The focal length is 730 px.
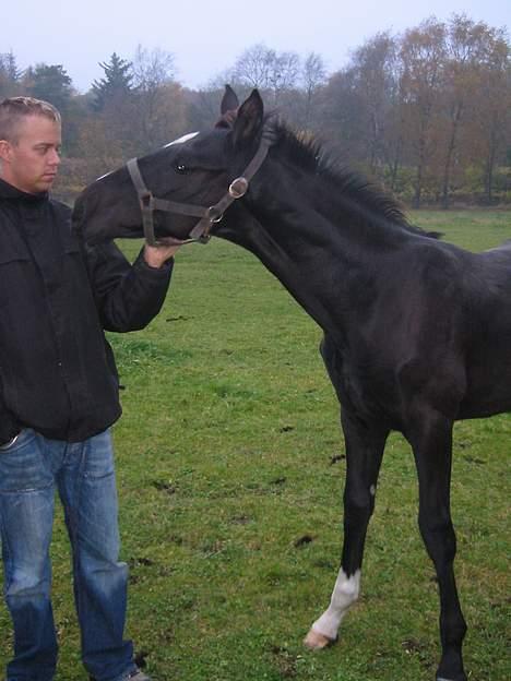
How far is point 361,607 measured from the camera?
146 inches

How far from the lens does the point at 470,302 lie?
3229 millimetres

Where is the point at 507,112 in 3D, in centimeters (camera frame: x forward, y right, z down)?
(4462, 1549, -1401)

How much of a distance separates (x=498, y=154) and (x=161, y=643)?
1812 inches

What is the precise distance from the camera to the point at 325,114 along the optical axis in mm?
33906

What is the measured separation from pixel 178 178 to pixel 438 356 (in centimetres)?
130

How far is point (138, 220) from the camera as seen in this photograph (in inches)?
113

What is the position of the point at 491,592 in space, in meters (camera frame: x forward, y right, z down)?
(3.83, 1.25, 1.33)

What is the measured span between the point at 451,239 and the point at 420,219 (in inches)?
378

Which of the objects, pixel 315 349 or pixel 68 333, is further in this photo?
pixel 315 349

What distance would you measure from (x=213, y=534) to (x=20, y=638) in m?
1.76

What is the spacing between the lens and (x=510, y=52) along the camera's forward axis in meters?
47.6

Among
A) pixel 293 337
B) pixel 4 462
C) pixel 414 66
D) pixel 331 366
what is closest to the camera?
pixel 4 462

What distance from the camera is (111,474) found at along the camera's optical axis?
2855 millimetres

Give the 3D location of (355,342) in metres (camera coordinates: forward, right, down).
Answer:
(3.10, 0.43, 0.01)

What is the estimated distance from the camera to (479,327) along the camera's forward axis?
3260 millimetres

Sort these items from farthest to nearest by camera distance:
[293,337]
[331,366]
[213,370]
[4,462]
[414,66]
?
1. [414,66]
2. [293,337]
3. [213,370]
4. [331,366]
5. [4,462]

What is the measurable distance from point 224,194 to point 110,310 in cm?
65

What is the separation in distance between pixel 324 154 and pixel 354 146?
1.05 feet

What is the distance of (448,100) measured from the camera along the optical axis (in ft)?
153

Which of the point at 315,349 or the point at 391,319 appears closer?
the point at 391,319

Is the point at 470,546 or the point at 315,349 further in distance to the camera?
the point at 315,349

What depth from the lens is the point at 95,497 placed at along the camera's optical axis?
109 inches
